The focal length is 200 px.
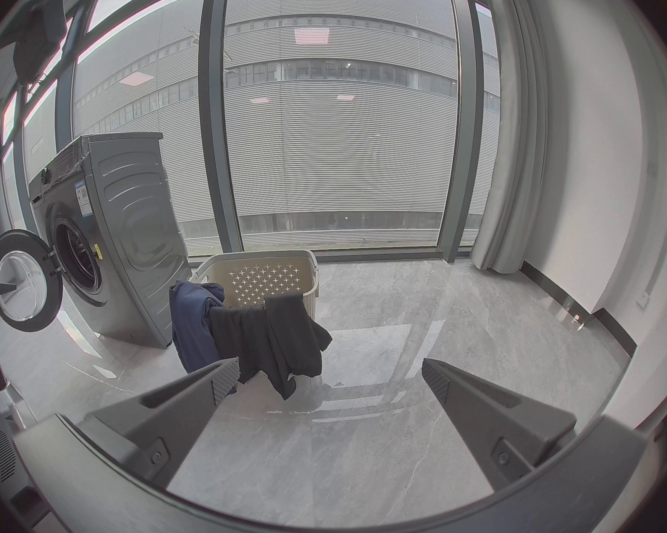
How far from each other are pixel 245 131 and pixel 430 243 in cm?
147.6

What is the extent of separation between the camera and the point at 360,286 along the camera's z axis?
3.623 feet

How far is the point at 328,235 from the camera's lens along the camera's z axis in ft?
4.352

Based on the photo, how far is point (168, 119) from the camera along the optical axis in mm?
778

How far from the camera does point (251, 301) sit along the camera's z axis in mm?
754

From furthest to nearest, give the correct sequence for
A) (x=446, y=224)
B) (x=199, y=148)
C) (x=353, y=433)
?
(x=446, y=224), (x=199, y=148), (x=353, y=433)

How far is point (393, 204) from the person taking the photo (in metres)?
1.256

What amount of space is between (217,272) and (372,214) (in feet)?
3.265

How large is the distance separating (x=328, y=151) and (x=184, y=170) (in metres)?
0.908

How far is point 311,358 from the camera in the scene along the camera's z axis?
0.508m

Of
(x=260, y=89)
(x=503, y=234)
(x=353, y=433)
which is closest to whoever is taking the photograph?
(x=353, y=433)

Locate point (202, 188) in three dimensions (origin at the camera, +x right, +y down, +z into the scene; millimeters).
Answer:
(-816, -487, 1040)

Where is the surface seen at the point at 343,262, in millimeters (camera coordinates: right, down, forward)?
(67, -29, 1332)

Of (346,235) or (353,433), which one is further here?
(346,235)

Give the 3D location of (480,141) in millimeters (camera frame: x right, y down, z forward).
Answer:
(899, -743, 902)

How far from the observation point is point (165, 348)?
0.655 meters

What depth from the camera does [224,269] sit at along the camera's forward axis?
0.660 metres

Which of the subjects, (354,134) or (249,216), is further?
(249,216)

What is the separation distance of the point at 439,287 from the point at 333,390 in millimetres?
839

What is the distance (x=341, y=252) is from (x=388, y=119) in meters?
0.893

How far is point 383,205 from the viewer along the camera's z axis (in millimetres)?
1252

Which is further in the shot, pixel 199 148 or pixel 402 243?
pixel 402 243

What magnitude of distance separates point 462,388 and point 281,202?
49.54 inches
